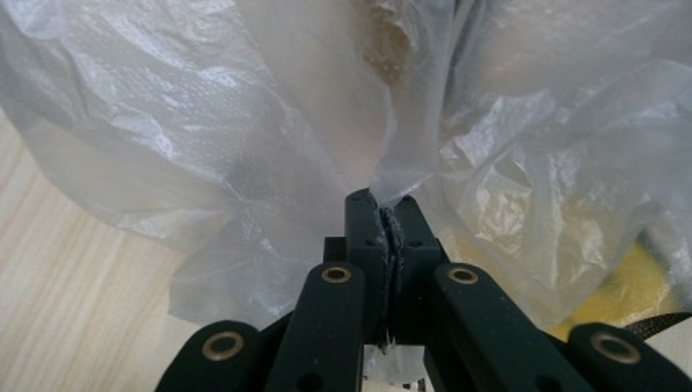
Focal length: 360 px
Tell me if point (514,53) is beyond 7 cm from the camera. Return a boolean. true
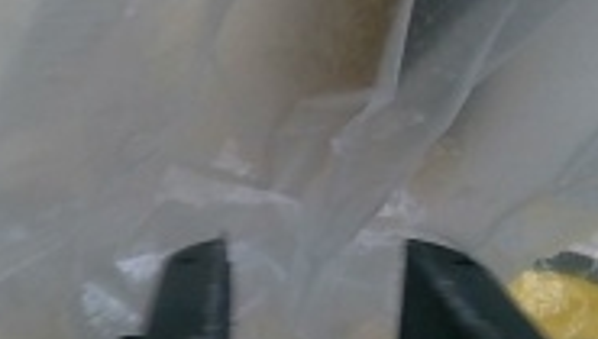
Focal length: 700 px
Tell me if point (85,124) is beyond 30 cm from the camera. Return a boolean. false
